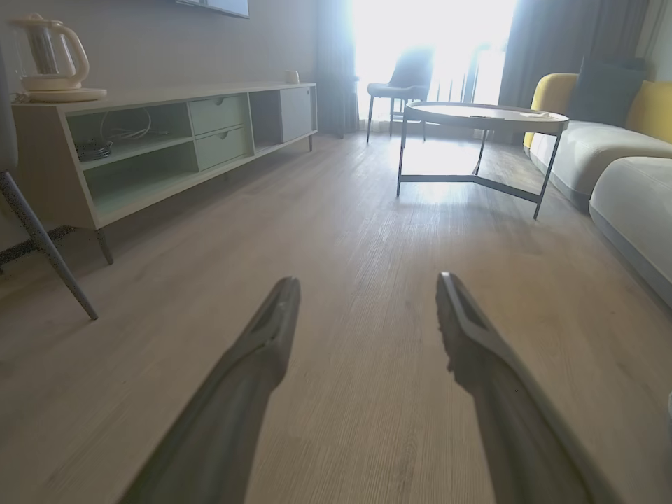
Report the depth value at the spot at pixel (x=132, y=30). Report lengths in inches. 60.8 in.
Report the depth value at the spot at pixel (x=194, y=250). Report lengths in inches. 51.8 in.
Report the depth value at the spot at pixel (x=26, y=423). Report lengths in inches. 28.1 in.
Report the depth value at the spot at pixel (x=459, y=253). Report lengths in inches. 49.2 in.
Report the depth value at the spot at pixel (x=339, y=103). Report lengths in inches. 131.3 in.
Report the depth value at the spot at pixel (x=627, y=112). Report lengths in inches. 83.3 in.
